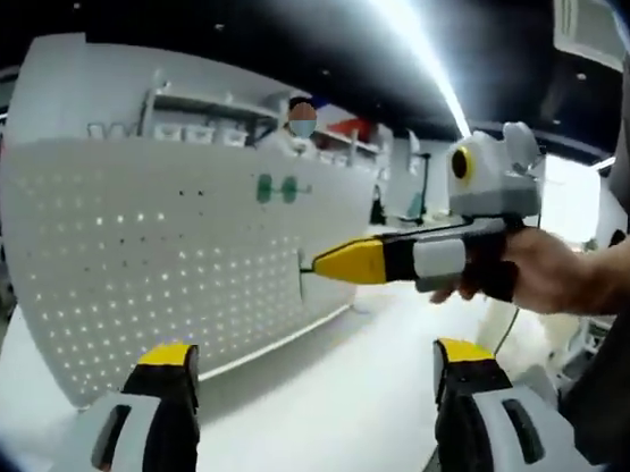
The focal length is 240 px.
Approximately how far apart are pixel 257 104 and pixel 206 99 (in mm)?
1163

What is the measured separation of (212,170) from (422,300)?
0.720 metres

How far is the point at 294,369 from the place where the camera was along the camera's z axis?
1.306ft

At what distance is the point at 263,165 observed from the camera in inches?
13.23

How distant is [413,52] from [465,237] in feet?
10.427

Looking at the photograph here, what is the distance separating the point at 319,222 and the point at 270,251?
124 mm

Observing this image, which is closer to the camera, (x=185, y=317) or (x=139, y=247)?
(x=139, y=247)

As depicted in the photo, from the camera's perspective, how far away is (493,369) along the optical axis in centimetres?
6.6

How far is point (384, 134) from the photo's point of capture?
4.709m

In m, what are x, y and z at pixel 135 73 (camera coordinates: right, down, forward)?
(-1.941, -1.752, 1.598)

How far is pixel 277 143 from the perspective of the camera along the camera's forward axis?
5.463 ft

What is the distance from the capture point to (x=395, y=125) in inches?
188.38

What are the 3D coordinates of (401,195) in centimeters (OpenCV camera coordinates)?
(175.7, -81.6, 465.2)

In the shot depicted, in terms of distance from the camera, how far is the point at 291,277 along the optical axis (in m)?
0.441

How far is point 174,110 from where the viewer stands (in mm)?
2023

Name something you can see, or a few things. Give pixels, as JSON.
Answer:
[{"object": "bright light strip", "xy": [401, 23]}]

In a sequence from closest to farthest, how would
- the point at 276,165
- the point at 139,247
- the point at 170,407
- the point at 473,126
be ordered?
the point at 170,407 → the point at 139,247 → the point at 276,165 → the point at 473,126

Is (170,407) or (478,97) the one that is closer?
(170,407)
